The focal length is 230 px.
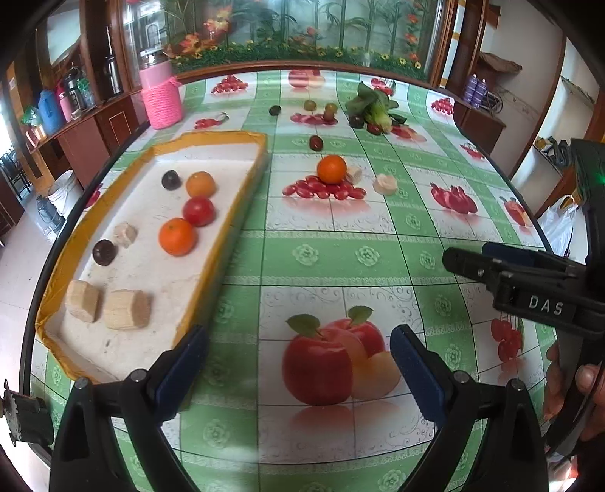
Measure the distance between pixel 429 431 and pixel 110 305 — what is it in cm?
26.9

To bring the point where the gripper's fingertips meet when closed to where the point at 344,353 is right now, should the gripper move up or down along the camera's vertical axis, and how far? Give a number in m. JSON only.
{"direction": "down", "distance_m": 0.033}

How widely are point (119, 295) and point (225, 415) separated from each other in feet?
0.397

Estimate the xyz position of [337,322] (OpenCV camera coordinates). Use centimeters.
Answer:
(3.0, 4.7, 17.2)

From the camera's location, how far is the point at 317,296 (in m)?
0.184

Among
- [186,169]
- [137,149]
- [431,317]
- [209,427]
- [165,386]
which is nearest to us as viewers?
[165,386]

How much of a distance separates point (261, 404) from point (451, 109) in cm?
76.3

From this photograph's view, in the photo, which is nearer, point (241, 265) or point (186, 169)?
point (241, 265)

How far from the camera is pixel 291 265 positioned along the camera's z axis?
199 mm

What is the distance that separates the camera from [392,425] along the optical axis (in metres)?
0.129

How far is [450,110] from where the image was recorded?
447 mm

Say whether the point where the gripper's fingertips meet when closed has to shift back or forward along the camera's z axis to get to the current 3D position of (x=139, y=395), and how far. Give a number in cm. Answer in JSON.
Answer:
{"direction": "back", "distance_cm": 7.7}

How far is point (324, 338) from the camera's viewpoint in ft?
0.542

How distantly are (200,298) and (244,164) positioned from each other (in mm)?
207

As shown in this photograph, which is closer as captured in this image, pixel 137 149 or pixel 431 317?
pixel 431 317

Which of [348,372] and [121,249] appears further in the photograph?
[121,249]

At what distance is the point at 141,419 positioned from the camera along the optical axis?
4.4 cm

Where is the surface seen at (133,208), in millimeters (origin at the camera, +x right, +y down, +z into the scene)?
(-206, -65, 231)

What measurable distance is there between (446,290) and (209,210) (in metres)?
0.241

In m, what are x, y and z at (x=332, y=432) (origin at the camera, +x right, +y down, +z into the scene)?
(0.023, 0.119, 0.128)

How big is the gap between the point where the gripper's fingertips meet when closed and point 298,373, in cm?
4.9

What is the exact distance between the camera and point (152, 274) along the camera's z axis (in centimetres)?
18.6

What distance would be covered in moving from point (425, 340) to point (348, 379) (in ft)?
0.241

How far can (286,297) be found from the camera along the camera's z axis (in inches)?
7.18

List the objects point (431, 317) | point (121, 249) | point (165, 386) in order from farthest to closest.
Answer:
1. point (121, 249)
2. point (431, 317)
3. point (165, 386)

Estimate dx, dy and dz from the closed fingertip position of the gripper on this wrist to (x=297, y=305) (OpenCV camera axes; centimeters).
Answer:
(-0.1, 0.0, 4.9)

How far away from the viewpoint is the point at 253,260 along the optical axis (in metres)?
0.201
